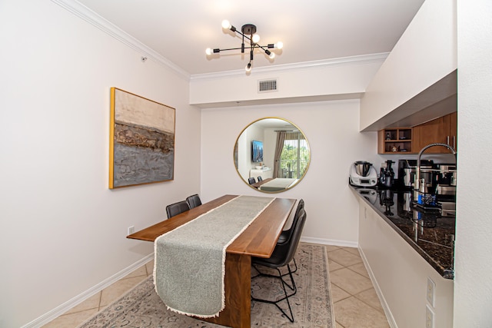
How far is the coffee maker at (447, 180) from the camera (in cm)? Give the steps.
Edge pixels: (447, 164), (445, 199)
Real size ≈ 33.4 cm
Apparent size = √((447 - 445)² + (199 - 164)²) = 35 px
Focal length ≈ 220 px
Depth = focal length × real size / apparent size = 220 × 33.4 / 35 = 209.9 cm
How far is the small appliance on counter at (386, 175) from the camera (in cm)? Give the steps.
Edge pixels: (388, 159), (386, 187)
Real size ≈ 38.2 cm
Apparent size = √((388 - 386)² + (187 - 159)²) = 28 px
Depth = focal length × real size / apparent size = 220 × 38.2 / 28 = 300.1 cm
